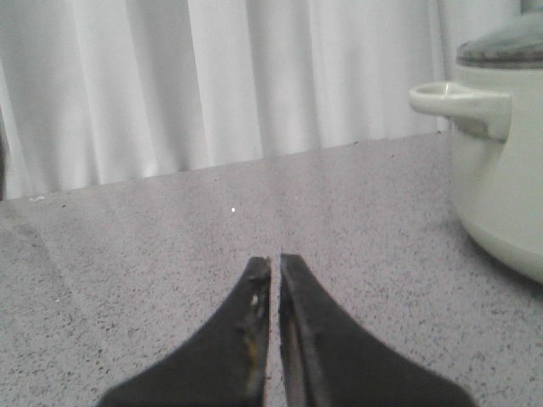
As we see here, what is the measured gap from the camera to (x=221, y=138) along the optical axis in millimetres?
665

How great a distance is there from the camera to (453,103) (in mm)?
235

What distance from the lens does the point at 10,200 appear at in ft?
2.258

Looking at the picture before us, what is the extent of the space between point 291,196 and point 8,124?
0.478 metres

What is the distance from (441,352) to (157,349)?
17.0 centimetres

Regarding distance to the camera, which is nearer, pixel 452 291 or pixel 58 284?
pixel 452 291

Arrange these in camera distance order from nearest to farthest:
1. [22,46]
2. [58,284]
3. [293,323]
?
[293,323] → [58,284] → [22,46]

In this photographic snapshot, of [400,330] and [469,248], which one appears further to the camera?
[469,248]

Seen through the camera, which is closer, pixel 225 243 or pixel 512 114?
pixel 512 114

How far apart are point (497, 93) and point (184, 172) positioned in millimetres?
522

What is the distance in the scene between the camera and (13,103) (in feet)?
2.148

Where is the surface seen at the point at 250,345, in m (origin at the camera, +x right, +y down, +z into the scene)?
(-0.003, 0.026, 0.068)

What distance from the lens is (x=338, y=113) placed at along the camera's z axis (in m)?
0.657

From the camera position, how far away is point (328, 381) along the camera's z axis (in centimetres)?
5.6

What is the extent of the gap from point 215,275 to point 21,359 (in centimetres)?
14.3

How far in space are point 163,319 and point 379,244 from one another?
0.181m

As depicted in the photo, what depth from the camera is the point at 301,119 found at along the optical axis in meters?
0.664

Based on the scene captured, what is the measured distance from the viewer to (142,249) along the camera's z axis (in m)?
0.420

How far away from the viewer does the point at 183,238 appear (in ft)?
1.407

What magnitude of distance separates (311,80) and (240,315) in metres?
0.600

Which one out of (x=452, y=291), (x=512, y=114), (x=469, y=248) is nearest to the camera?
(x=512, y=114)

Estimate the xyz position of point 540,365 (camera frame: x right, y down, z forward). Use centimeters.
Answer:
(13.3, 8.9, 20.8)

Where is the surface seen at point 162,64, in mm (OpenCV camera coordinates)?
(-166, -185, 638)
